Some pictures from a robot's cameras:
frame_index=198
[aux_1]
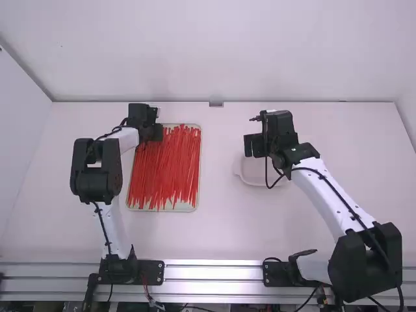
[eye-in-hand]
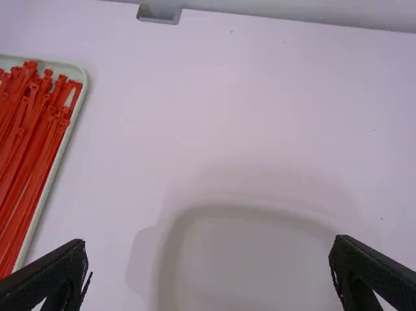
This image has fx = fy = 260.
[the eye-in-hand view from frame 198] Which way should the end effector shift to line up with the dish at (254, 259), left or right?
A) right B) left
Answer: A
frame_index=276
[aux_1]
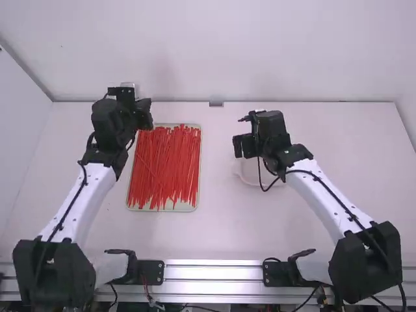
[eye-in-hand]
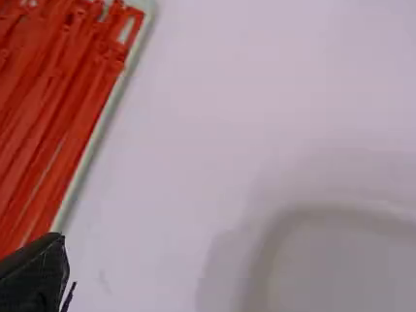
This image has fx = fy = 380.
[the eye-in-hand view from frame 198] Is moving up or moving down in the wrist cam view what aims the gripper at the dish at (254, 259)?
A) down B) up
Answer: A
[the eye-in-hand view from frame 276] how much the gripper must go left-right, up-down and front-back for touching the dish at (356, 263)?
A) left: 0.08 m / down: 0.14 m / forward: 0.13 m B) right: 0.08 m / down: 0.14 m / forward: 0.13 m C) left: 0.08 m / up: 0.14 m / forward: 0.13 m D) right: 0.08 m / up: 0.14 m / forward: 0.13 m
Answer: B
